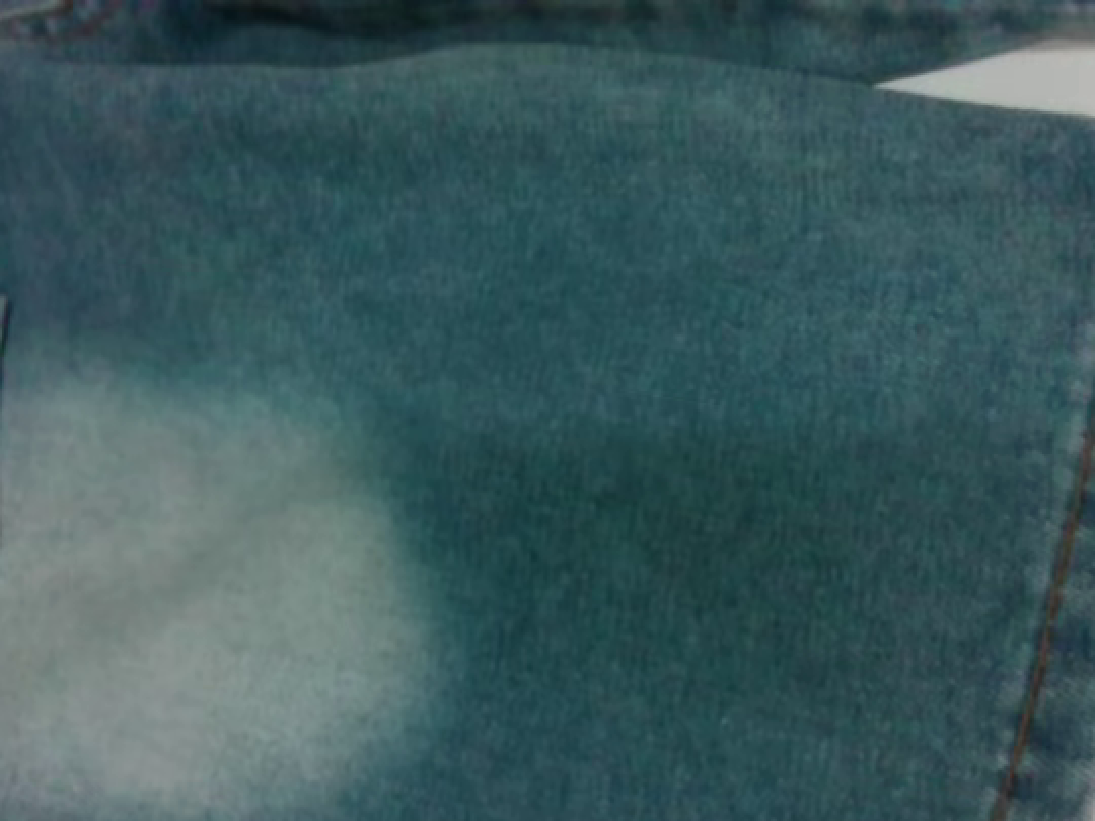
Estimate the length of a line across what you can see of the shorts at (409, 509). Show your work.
Actual size ≈ 22.9 cm
Opposite edges: (3, 509), (1065, 509)
Size in the image = 1065 - 3 = 1062 px
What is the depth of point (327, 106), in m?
0.276
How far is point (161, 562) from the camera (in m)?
0.268
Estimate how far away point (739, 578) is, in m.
0.229
